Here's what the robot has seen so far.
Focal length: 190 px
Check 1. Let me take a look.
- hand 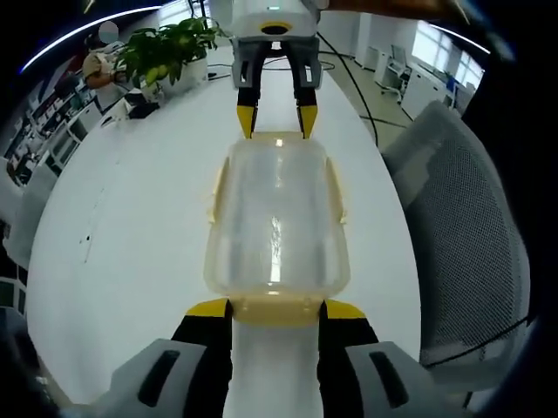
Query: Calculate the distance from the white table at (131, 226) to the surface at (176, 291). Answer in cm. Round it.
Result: 15
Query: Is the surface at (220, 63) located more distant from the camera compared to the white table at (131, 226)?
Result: Yes
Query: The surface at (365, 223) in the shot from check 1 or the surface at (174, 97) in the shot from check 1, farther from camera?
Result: surface at (174, 97) in the shot from check 1
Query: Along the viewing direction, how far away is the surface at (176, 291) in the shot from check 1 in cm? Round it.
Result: 19
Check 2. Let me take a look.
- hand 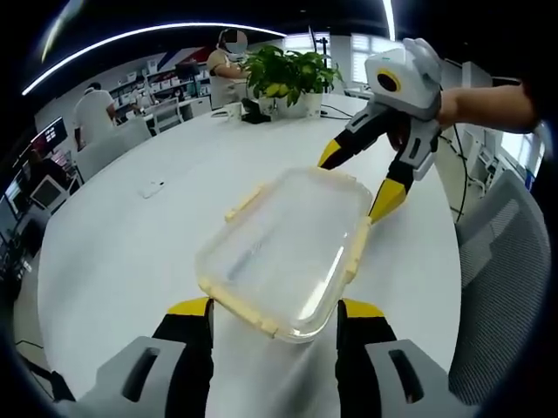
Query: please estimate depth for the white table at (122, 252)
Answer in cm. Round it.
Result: 22
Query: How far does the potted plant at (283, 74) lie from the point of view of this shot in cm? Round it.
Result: 53
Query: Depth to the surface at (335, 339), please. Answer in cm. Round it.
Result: 14
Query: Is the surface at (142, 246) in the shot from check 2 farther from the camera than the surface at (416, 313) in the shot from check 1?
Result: Yes
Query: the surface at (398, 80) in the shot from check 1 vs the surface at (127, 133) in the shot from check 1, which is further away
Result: surface at (398, 80) in the shot from check 1
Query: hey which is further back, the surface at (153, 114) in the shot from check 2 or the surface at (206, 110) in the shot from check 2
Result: surface at (206, 110) in the shot from check 2
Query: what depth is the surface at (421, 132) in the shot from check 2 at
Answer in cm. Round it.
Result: 12
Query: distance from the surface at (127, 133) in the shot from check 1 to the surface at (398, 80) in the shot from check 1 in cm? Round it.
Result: 375
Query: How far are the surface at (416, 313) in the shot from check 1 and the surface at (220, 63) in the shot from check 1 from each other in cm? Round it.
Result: 116
